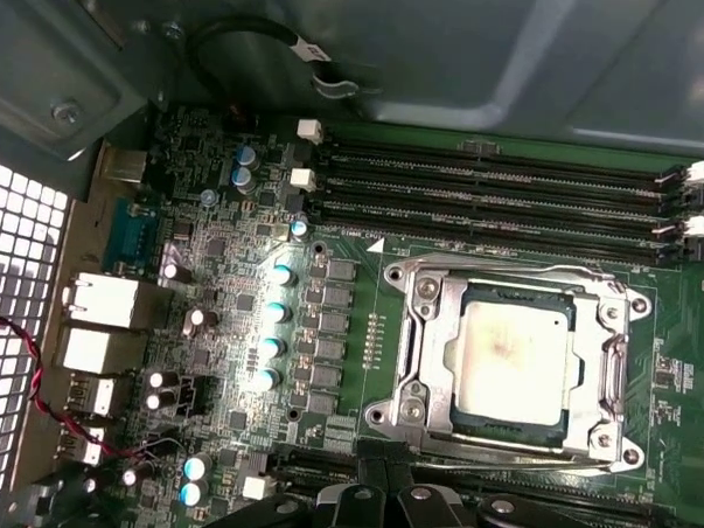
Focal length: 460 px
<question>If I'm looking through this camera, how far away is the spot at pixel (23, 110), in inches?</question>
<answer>4.9</answer>
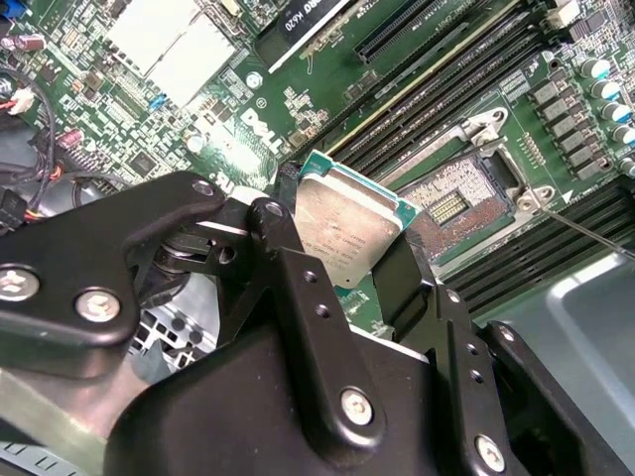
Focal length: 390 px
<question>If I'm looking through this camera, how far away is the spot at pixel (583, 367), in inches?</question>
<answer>8.1</answer>
